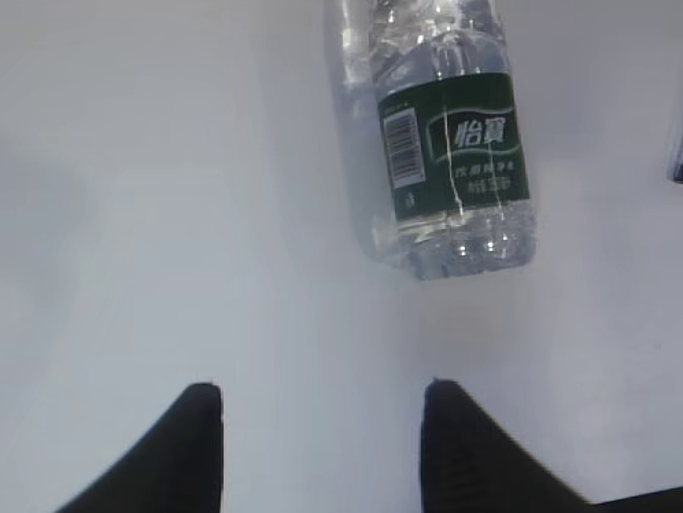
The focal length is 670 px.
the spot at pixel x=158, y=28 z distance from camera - 0.324 m
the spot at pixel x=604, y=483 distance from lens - 0.345 m
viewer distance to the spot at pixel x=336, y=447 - 0.332 m
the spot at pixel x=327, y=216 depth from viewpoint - 0.332 m
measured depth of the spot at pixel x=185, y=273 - 0.325 m
